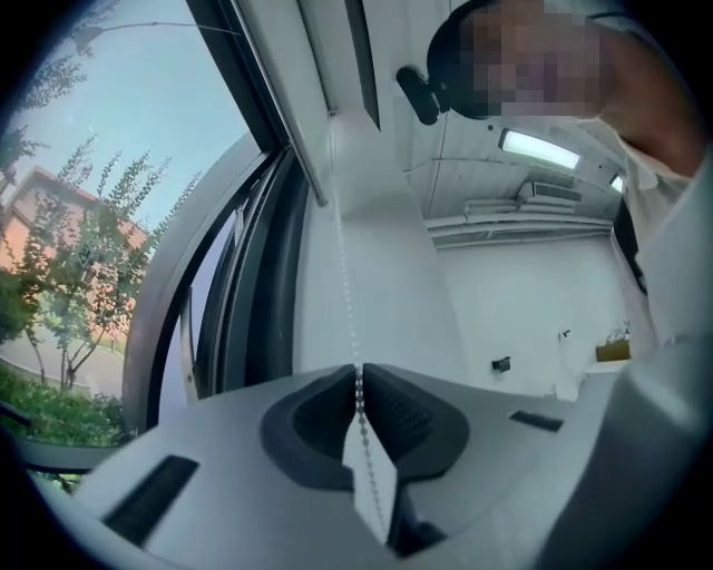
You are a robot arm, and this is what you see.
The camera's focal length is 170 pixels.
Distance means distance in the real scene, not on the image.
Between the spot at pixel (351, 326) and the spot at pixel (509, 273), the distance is 253.5 cm.
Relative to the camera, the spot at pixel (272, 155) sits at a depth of 33.8 cm.
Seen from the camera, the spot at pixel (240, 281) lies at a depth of 18.3 cm.
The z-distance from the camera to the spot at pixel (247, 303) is 19.1 cm.
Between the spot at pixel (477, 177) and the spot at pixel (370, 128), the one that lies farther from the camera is the spot at pixel (477, 177).
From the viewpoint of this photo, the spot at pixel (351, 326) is 22.2 cm away.
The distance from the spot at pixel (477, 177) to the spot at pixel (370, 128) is 167.4 cm.
